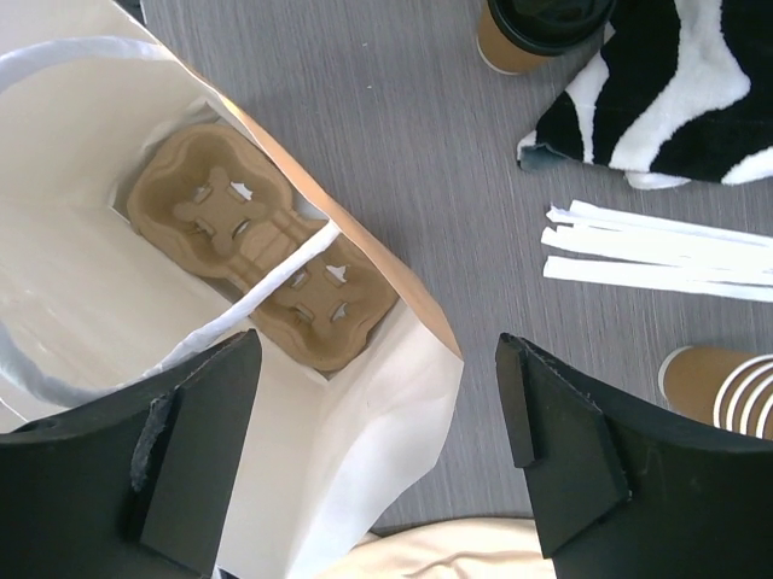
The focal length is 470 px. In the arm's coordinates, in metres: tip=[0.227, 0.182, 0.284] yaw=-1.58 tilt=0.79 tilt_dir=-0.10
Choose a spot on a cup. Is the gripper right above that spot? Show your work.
Cup: at (522, 33)
Where the gripper would land: (356, 281)
Gap right in the picture ≈ 0.109 m
Gap up in the picture ≈ 0.175 m
Picture right, in the arm's axes = (cos(yaw), sin(yaw)) = (cos(-1.58), sin(-1.58)) = (-0.009, -1.000)
Picture up, in the arm's axes = (-sin(yaw), cos(yaw)) = (1.000, -0.009)
Move = gap right × picture right + gap up × picture up = 0.109 × (-0.009, -1.000) + 0.175 × (1.000, -0.009) = (0.174, -0.111) m
Target = tip + move = (0.227, 0.182) + (0.174, -0.111) = (0.401, 0.071) m
Distance to move = √(0.174² + (-0.111)²) = 0.206 m
Lined up (within 0.02 m)? 0.206 ≥ 0.02, so no
